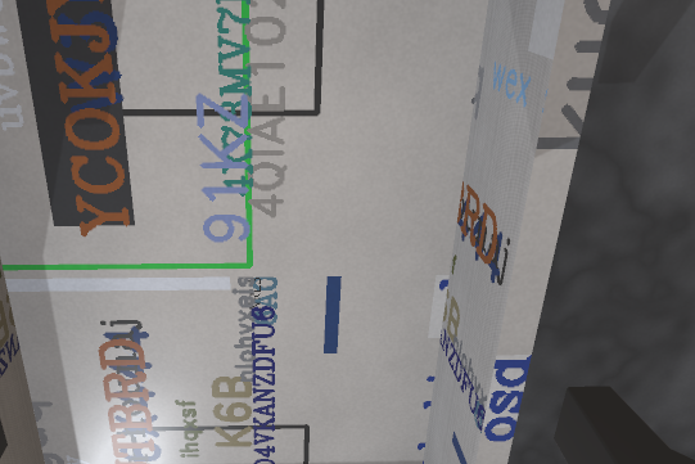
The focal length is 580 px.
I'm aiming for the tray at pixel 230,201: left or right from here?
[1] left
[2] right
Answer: 1
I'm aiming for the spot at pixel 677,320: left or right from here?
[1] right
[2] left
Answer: 1
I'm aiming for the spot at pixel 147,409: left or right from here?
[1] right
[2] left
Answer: 2
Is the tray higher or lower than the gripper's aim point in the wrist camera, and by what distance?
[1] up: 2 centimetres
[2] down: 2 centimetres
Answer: 1
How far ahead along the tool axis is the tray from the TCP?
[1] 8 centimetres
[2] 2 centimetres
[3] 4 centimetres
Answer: 3
